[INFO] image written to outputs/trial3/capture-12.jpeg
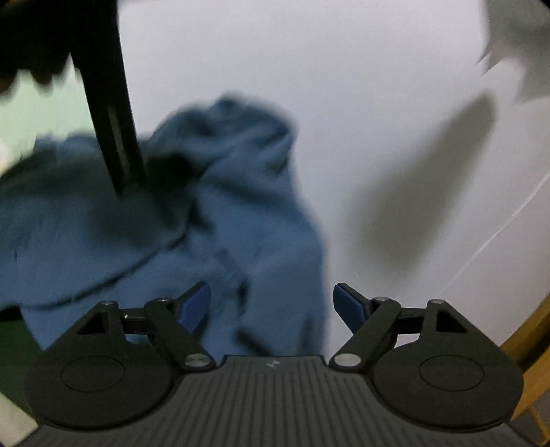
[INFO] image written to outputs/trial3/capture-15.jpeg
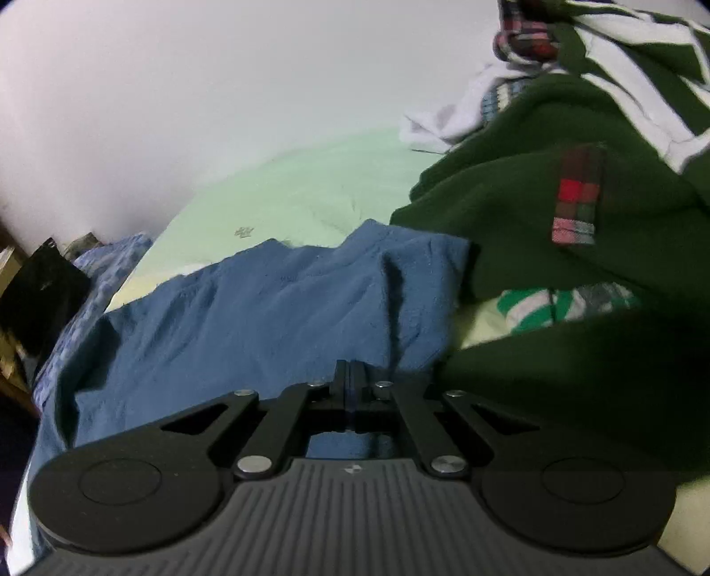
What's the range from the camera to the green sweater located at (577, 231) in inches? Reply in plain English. The green sweater located at (577, 231) appears at a camera distance of 5.7 inches.
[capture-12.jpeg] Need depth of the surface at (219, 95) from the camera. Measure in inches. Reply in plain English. Relative to the camera, the surface at (219, 95) sits at a depth of 15.5 inches.
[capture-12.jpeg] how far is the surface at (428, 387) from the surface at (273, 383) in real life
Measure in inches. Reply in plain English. The vector from the surface at (273, 383) to the surface at (428, 387) has a length of 1.4 inches.
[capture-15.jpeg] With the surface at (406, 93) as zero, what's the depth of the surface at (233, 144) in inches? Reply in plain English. Along the optical axis, the surface at (233, 144) is offset behind the surface at (406, 93) by 5.3 inches.
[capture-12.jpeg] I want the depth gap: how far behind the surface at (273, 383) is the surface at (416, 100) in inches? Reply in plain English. The camera's distance to the surface at (416, 100) is greater than its distance to the surface at (273, 383) by 13.4 inches.
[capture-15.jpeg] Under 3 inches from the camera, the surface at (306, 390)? no
